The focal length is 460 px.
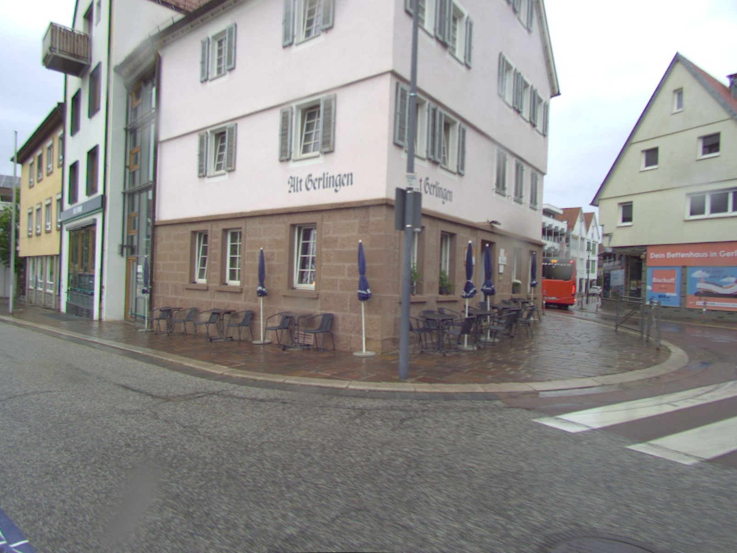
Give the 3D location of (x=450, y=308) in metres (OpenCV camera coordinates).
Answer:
(1.96, 0.75, 11.09)

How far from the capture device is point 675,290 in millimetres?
21739

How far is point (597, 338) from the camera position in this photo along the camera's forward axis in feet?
37.3

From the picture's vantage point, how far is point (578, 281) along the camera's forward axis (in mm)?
27093

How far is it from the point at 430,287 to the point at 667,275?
17162mm

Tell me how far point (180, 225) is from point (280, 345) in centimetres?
534

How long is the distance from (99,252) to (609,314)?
2413cm

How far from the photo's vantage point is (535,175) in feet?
53.0

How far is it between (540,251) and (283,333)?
10768 mm

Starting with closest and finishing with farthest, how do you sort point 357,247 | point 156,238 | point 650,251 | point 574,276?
point 357,247 < point 156,238 < point 650,251 < point 574,276

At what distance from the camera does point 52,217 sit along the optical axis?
82.2 ft

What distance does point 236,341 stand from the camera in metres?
11.2

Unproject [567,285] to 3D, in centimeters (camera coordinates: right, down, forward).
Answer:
(1145, 53, 2715)

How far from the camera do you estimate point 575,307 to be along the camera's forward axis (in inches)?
1088

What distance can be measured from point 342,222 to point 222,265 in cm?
427

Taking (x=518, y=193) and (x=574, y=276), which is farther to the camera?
(x=574, y=276)

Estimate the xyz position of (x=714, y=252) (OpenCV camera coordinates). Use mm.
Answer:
(14694, -973, 20301)

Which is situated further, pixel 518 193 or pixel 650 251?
pixel 650 251

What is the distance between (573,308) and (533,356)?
23.1 meters

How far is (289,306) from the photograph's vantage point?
10247mm

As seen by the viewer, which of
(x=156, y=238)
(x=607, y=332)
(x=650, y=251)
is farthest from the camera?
(x=650, y=251)

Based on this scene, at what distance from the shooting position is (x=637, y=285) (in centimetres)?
2595

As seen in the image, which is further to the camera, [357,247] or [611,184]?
[611,184]
